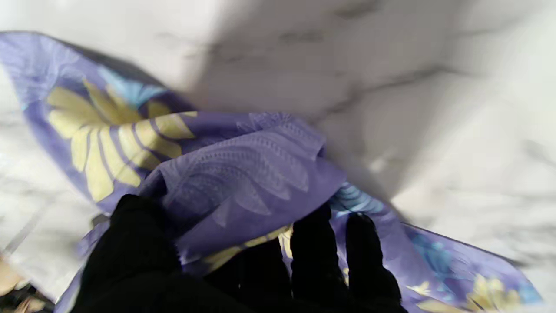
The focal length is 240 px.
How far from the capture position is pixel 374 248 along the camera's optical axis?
11.2 cm

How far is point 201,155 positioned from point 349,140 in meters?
0.072

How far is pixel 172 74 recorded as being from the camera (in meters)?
0.103

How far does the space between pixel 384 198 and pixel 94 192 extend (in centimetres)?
17.5

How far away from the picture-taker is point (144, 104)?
10.6 cm

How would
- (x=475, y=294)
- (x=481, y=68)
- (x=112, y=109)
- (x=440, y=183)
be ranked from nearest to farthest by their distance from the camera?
(x=481, y=68), (x=112, y=109), (x=440, y=183), (x=475, y=294)

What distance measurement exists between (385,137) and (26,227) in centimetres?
35.3

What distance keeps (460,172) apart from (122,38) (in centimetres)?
17.2

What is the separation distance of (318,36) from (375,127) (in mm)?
50

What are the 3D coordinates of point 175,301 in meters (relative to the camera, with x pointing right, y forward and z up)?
(-0.020, 0.049, -0.028)

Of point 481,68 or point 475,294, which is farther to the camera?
point 475,294

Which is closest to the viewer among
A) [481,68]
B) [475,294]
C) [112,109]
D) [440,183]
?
[481,68]

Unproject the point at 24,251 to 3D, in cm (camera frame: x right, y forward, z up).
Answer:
(-33.4, 31.2, -11.5)

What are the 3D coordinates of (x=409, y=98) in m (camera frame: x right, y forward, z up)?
(0.057, 0.099, 0.028)

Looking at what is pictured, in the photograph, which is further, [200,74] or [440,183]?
[440,183]

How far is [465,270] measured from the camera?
0.571 ft

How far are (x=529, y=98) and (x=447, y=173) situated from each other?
0.047 metres

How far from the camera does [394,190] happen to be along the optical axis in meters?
0.141

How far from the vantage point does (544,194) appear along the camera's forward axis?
0.132 m

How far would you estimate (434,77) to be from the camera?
9.2 cm

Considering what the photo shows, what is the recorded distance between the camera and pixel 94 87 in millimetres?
103

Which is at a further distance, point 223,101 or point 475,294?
point 475,294

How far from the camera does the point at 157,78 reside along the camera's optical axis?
4.14 inches
